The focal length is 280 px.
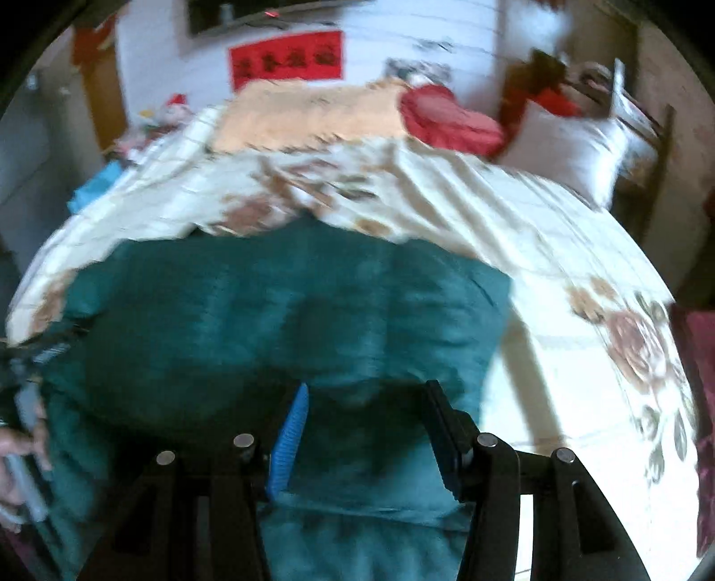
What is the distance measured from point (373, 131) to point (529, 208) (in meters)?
0.550

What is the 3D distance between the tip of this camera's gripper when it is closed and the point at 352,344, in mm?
24

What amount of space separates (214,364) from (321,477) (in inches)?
2.99

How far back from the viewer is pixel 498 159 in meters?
0.654

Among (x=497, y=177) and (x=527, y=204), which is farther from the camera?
(x=497, y=177)

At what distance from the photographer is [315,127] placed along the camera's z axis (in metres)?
0.689

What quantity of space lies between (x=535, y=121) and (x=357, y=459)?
3.244 feet

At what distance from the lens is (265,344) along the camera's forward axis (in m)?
0.134

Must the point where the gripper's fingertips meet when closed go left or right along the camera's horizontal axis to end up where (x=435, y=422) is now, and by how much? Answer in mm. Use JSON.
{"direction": "right", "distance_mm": 26}

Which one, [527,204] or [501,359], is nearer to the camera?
[501,359]

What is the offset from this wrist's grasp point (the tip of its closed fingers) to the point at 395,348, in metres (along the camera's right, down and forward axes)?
(0.016, -0.021, 0.004)

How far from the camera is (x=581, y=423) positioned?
15.8 cm

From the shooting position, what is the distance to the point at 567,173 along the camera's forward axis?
456 millimetres

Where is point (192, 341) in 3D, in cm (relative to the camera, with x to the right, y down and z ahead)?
(-9.2, 1.3, 13.1)

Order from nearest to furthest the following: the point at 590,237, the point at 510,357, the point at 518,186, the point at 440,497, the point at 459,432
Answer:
the point at 459,432
the point at 440,497
the point at 510,357
the point at 590,237
the point at 518,186

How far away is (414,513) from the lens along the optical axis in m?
0.103

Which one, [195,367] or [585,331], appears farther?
[585,331]

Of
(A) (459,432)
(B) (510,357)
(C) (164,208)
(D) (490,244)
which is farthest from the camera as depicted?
(C) (164,208)

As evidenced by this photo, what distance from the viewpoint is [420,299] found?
0.147m

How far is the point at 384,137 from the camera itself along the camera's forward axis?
2.281ft

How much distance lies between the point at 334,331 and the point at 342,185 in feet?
1.074

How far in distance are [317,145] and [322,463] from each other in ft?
2.725

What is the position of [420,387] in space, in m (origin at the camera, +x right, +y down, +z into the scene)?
(0.028, 0.032, 0.123)

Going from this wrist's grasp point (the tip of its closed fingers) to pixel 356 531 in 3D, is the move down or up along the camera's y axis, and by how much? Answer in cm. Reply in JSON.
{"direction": "down", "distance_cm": 7.0}

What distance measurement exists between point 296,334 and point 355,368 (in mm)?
34

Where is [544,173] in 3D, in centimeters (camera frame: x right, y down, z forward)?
(46.8, -36.8, 51.5)

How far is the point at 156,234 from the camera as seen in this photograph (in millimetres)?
332
